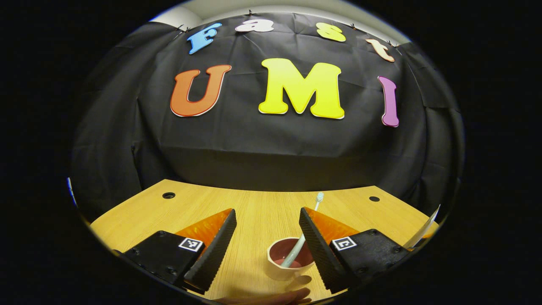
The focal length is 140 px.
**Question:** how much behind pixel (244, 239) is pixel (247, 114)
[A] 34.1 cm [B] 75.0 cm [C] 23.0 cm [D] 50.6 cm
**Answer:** C

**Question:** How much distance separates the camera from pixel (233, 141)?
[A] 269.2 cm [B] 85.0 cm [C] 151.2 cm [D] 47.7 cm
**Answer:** D

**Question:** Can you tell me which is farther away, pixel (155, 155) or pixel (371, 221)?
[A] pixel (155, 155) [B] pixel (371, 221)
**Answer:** A

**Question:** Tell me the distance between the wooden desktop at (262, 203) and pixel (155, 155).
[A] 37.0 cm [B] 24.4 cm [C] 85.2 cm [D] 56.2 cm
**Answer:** D

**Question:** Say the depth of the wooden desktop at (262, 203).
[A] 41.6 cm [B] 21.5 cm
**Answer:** A

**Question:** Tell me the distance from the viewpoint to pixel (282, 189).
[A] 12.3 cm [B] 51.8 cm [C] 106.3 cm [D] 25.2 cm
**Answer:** B

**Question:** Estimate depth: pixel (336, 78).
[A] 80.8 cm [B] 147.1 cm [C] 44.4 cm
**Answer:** C

